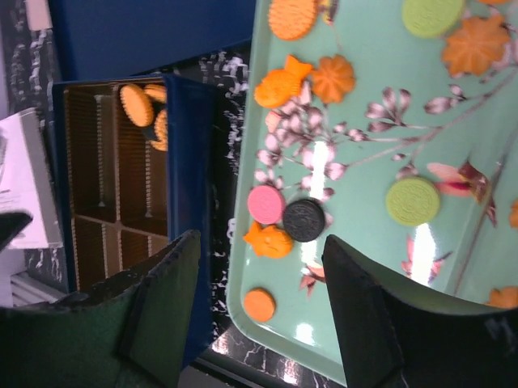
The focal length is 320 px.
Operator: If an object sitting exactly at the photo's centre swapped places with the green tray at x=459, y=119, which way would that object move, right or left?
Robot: right
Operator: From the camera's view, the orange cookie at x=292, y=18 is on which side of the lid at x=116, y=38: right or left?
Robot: right
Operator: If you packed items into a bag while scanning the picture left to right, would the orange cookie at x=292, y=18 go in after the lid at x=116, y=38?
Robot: yes
